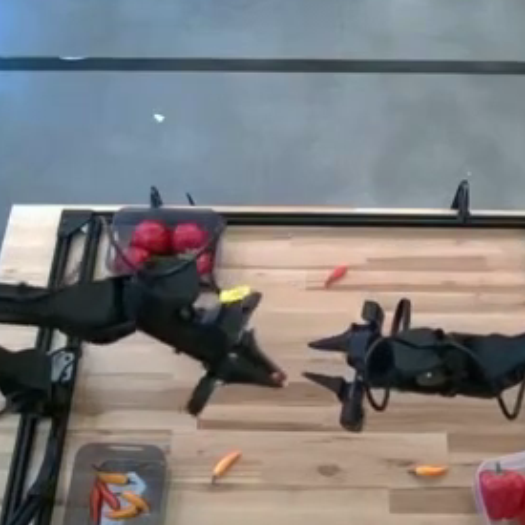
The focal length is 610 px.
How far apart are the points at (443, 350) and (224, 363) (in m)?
0.272
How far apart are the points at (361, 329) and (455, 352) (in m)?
0.166
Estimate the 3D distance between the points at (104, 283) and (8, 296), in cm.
10.9
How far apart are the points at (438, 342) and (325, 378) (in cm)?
18.5
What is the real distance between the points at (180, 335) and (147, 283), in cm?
9.7
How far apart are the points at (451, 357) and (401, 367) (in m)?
0.086
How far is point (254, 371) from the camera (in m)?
0.789
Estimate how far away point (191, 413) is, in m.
0.764
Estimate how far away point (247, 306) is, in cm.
80.8
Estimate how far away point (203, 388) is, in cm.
73.6
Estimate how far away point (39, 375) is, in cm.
91.0
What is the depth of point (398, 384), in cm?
81.8
